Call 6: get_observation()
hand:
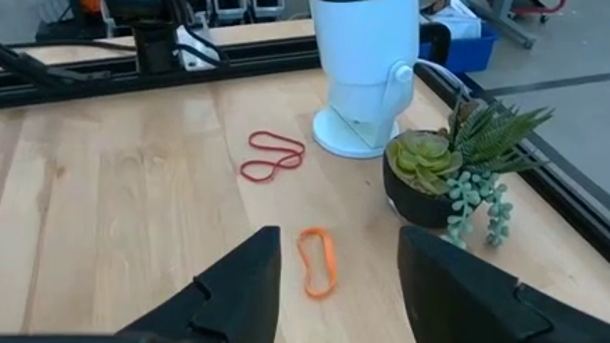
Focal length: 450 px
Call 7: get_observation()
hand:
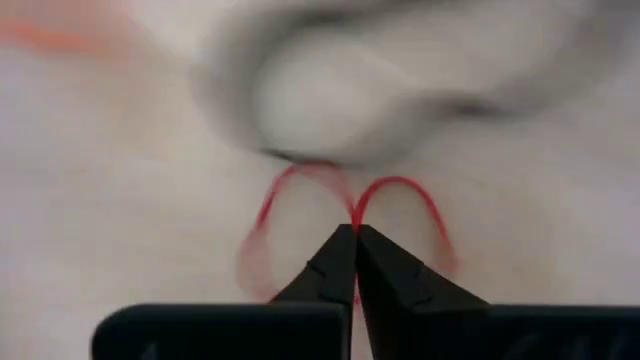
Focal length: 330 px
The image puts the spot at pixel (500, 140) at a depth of 11.1 cm.
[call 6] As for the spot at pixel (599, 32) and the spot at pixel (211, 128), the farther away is the spot at pixel (599, 32).
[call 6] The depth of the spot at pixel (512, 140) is 37.4 cm.
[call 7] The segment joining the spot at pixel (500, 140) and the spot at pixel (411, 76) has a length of 3.8 cm.
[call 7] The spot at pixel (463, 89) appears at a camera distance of 11.3 cm.
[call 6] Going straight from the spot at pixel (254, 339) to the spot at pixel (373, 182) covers 41.1 cm.
